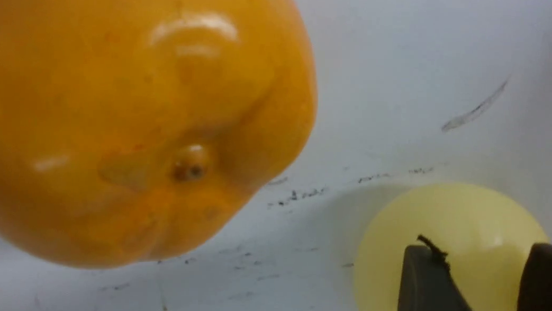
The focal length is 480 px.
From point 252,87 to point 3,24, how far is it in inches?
1.50

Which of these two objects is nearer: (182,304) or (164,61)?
(164,61)

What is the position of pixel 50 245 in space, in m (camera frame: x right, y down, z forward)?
(-0.039, 0.016, 0.084)

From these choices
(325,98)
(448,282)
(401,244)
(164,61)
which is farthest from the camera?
(325,98)

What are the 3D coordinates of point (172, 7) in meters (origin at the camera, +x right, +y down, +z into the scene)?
(-0.016, -0.023, 0.075)

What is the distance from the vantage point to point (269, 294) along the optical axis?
15.5 centimetres

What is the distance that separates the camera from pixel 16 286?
0.511 ft

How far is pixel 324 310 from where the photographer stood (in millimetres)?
155

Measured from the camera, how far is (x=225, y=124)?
0.085m

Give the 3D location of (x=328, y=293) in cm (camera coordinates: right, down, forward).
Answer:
(1.7, 4.5, 15.5)

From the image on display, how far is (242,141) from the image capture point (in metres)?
0.090

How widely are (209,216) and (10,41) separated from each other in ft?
0.153

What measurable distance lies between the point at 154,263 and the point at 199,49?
0.320 ft

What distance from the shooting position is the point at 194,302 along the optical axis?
6.12 inches

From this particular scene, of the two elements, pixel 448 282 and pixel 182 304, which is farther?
pixel 182 304

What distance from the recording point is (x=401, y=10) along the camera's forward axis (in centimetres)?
15.2

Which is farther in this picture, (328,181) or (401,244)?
(328,181)

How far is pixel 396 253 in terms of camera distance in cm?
12.7

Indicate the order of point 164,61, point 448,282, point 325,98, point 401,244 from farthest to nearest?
point 325,98, point 401,244, point 448,282, point 164,61

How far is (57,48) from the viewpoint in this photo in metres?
0.071

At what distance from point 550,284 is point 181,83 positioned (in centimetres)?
8.5

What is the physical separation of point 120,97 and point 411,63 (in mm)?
106

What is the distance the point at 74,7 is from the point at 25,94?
0.048 ft
